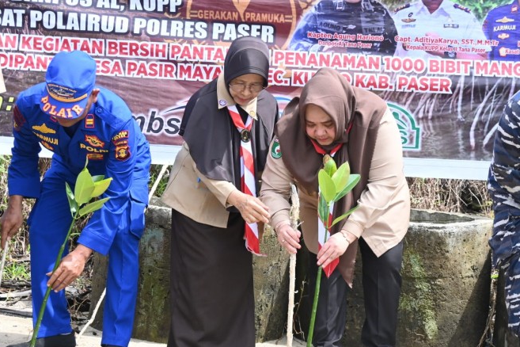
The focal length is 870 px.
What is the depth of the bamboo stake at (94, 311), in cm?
482.8
